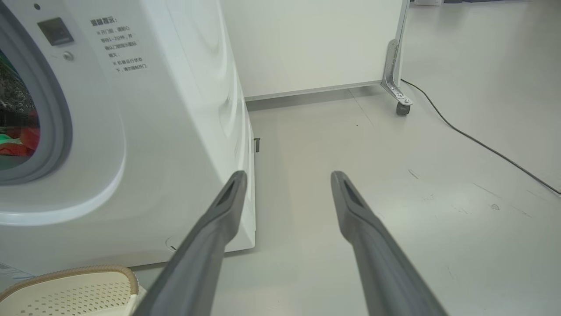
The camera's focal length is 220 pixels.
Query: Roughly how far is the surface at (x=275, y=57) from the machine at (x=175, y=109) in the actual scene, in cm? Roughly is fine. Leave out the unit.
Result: 64
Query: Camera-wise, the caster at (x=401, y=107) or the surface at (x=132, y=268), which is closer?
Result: surface at (x=132, y=268)
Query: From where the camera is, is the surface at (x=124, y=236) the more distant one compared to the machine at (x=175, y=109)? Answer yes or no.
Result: yes
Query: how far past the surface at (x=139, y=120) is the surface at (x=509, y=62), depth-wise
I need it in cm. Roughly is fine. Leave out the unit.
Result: 80
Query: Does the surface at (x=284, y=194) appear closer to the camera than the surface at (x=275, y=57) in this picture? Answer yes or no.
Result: yes
